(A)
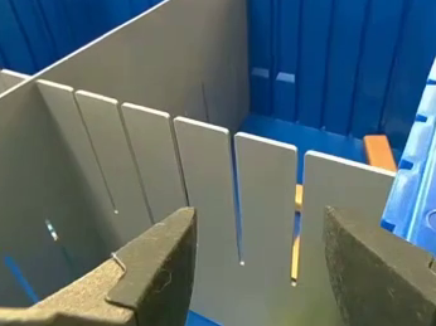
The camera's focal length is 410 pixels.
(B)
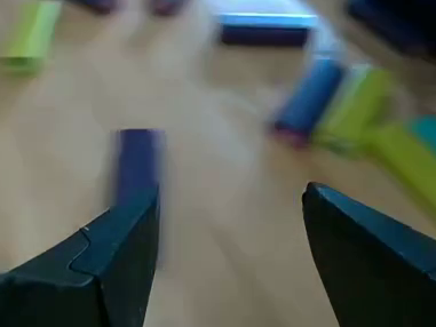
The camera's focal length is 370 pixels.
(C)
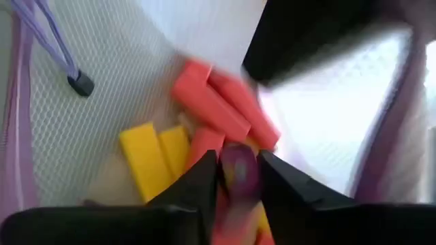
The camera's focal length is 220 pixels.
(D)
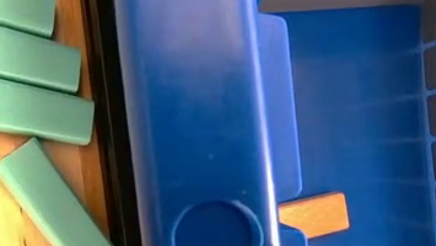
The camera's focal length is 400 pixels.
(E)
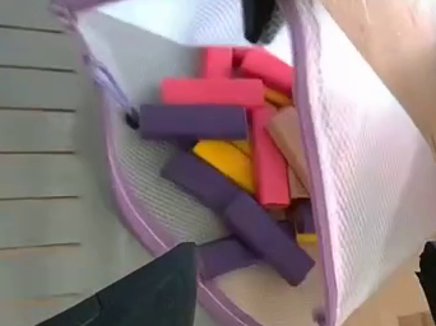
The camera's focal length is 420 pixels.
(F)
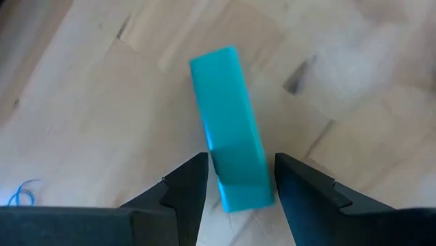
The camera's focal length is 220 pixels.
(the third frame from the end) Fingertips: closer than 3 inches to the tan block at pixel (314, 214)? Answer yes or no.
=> No
